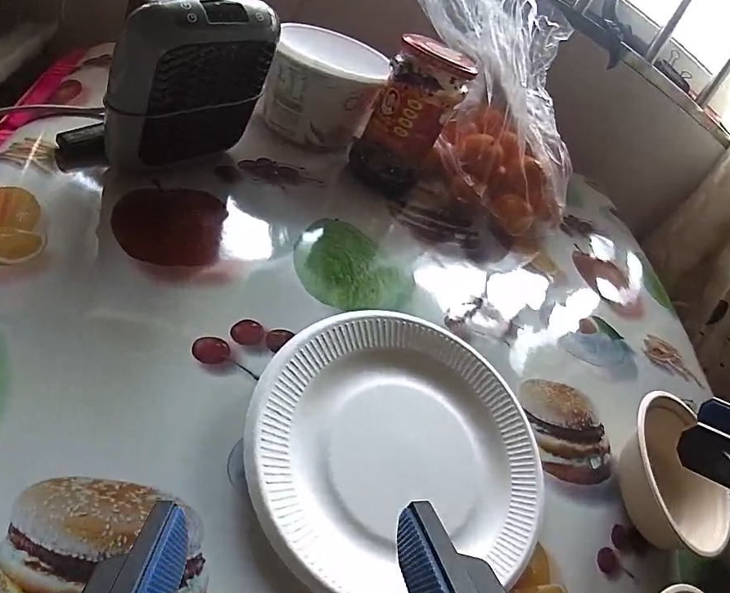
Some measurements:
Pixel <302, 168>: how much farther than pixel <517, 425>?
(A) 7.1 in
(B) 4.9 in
B
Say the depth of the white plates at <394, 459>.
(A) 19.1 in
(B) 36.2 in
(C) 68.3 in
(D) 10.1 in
D
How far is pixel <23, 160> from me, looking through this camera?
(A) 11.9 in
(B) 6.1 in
A
